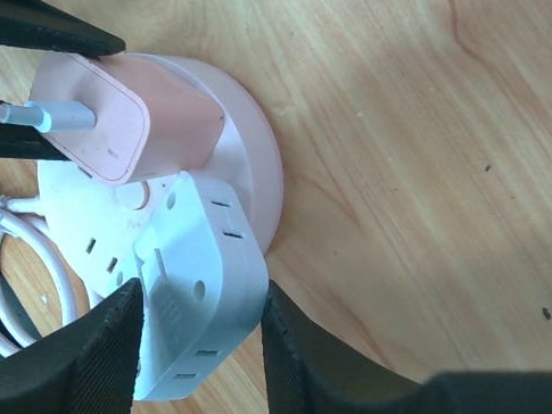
Of the surface at (x=106, y=92) and the surface at (x=310, y=30), the one nearer the lens is the surface at (x=106, y=92).
The surface at (x=273, y=97) is at a depth of 18.8 centimetres.
Comparing the surface at (x=541, y=245) and the surface at (x=182, y=289), the smaller distance from the camera belongs to the surface at (x=182, y=289).
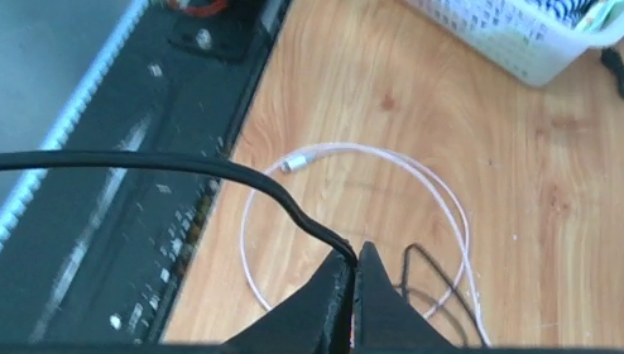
Of the surface at (x=305, y=306) and the surface at (x=432, y=109), the one nearer the lens is the surface at (x=305, y=306).
The surface at (x=3, y=41) is at a depth of 50.6 centimetres.
